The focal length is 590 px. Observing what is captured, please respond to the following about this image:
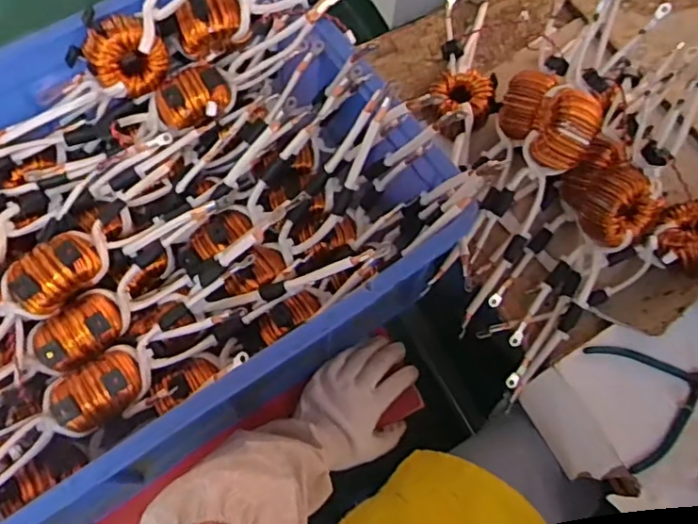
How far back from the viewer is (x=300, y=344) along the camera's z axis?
50.3 cm

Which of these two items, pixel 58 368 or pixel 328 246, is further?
pixel 328 246

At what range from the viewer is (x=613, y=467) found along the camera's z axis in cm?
57.5

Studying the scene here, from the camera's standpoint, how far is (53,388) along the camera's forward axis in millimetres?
535

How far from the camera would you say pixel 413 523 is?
565mm

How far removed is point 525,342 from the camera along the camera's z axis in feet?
2.101

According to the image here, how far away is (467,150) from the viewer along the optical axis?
0.713m

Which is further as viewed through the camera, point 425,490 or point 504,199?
point 504,199

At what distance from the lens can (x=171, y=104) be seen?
2.053 feet

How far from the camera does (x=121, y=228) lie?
2.106 ft

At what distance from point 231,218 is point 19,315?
223 mm

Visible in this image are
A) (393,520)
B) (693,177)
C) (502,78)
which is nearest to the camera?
(393,520)

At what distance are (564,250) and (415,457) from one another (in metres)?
0.283

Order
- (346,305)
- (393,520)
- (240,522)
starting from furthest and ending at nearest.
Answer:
1. (393,520)
2. (346,305)
3. (240,522)

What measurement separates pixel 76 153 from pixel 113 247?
0.476 feet

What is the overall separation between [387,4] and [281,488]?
141.8 centimetres

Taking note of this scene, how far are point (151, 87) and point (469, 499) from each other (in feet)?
1.772

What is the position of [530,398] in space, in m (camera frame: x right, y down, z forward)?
(0.193, 0.145, 0.627)

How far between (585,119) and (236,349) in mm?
422

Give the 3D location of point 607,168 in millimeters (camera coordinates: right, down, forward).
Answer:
(269, -98, 614)

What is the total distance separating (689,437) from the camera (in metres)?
0.582

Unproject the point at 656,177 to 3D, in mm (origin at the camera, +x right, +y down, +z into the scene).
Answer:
(300, -82, 576)

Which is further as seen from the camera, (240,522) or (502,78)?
(502,78)
